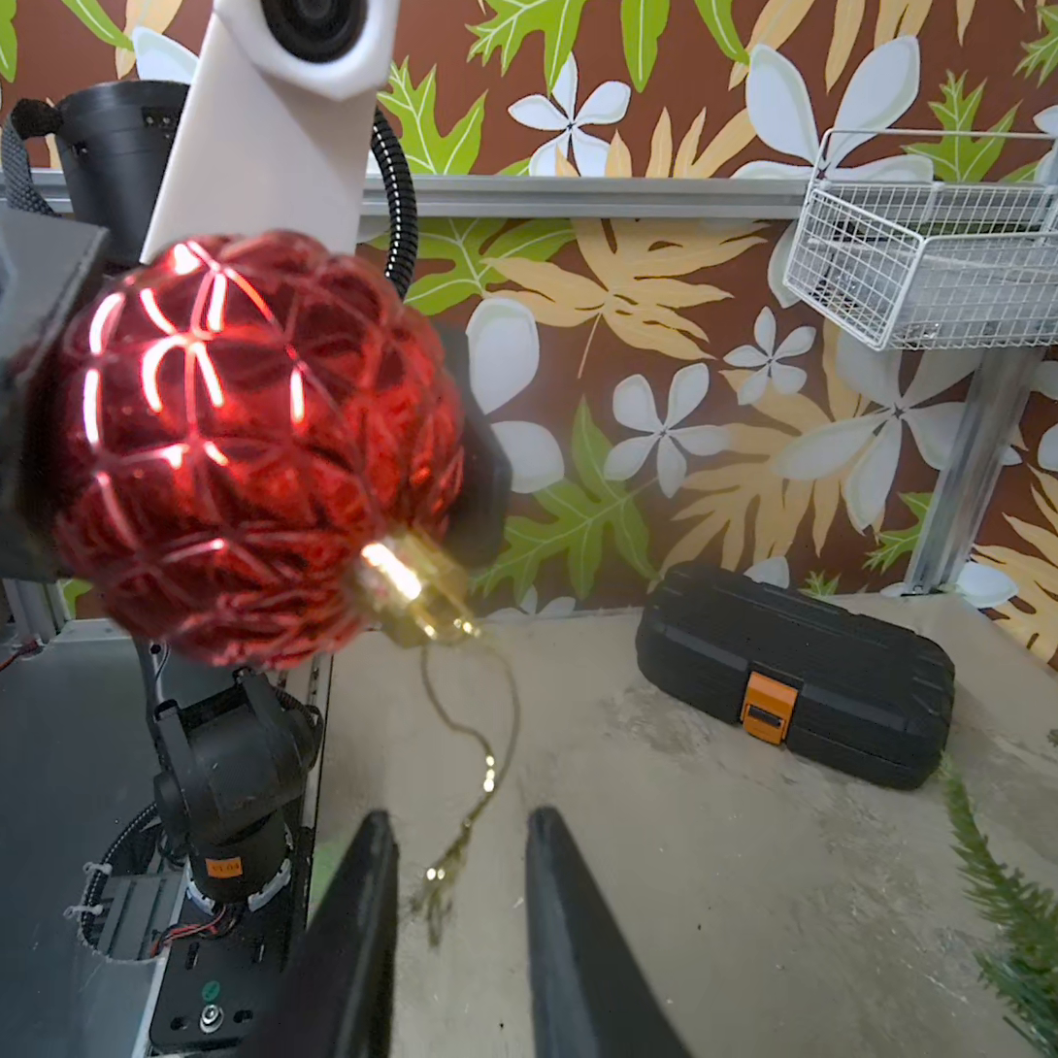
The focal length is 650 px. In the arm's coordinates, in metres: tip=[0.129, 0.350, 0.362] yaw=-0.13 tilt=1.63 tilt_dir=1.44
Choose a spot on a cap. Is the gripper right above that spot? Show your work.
Cap: at (416, 588)
Going straight down, the gripper lands at: (462, 846)
Offset right in the picture ~ -0.007 m
Offset up in the picture ~ -0.002 m
Picture right, in the arm's axes = (cos(yaw), sin(yaw)) = (cos(-0.13), sin(-0.13)) = (0.992, -0.130)
Picture up, in the arm's axes = (-sin(yaw), cos(yaw)) = (0.130, 0.992)
Move = offset right * picture right + offset up * picture up = -0.007 * (0.992, -0.130) + (-0.002) * (0.130, 0.992) = (-0.007, -0.001) m
Target = tip + move = (0.129, 0.350) + (-0.007, -0.001) = (0.122, 0.349) m
Distance to move = sqrt((-0.007)**2 + (-0.001)**2) = 0.007 m
Lined up (within 0.02 m)? 0.007 < 0.02, so yes
